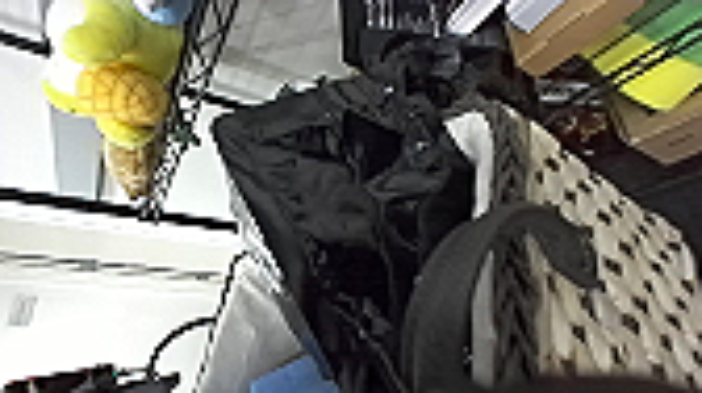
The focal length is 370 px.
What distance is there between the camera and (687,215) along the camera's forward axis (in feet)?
2.545

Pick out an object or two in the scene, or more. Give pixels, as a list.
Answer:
- basket (616, 273)
